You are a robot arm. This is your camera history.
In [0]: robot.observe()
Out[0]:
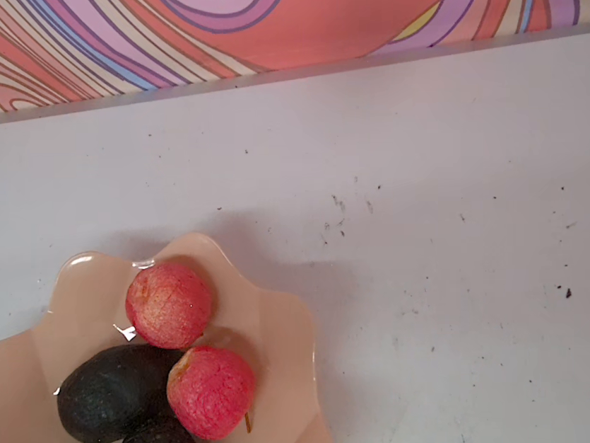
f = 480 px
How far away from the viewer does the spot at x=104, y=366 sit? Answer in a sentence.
The camera's distance to the spot at x=104, y=366 comes out to 30.2 cm.
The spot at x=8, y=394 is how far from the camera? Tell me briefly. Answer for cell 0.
The depth of the spot at x=8, y=394 is 31.0 cm.
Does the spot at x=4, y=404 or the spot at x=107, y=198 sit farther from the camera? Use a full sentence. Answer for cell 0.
Seen from the camera, of the spot at x=4, y=404 and the spot at x=107, y=198 the further one is the spot at x=107, y=198.
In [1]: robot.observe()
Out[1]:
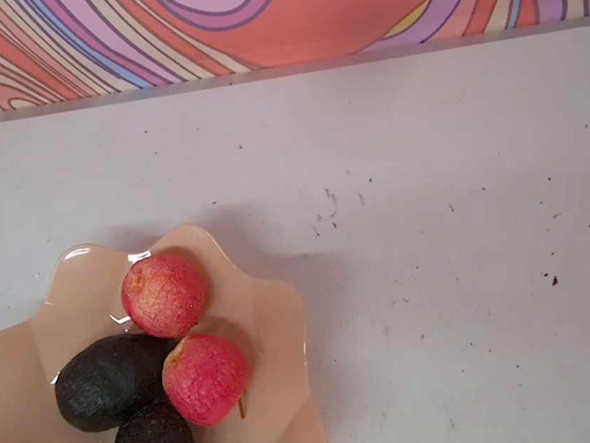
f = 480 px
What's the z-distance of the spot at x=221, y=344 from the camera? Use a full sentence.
As far as I can tell, the spot at x=221, y=344 is 30.9 cm from the camera.
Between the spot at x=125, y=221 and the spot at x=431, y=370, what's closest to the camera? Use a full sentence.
Comparing the spot at x=125, y=221 with the spot at x=431, y=370, the nearer to the camera is the spot at x=431, y=370.
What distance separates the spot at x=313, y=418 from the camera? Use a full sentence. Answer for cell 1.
From the lens, the spot at x=313, y=418 is about 28.2 cm away.
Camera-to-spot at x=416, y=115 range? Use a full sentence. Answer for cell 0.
The distance from the camera to the spot at x=416, y=115 is 47.7 cm.
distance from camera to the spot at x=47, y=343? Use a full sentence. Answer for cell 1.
The range from the camera to the spot at x=47, y=343 is 34.0 cm.
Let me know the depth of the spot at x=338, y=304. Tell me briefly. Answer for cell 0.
The spot at x=338, y=304 sits 38.2 cm from the camera.
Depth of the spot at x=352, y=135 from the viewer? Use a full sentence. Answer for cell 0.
The range from the camera to the spot at x=352, y=135 is 47.1 cm.
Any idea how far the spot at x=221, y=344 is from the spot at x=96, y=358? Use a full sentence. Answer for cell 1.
From the spot at x=221, y=344 to the spot at x=96, y=358 it is 8.9 cm.
